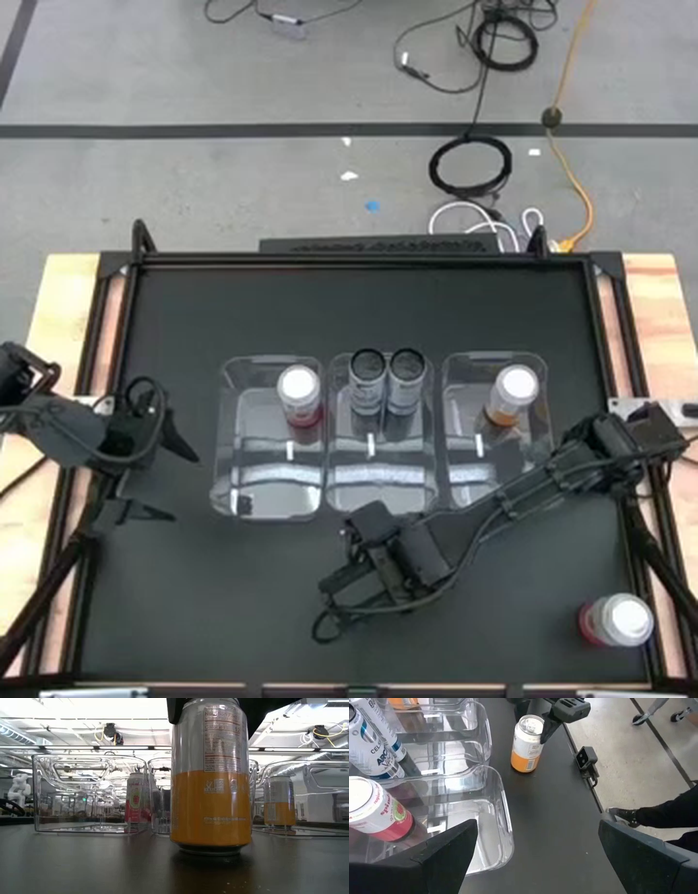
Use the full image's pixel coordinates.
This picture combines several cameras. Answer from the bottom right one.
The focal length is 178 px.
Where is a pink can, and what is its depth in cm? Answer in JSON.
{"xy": [373, 812], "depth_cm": 23.0}
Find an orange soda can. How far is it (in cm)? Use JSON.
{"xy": [526, 744], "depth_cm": 34.5}
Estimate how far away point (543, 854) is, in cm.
34.7
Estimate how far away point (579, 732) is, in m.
1.797
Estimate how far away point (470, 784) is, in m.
0.351
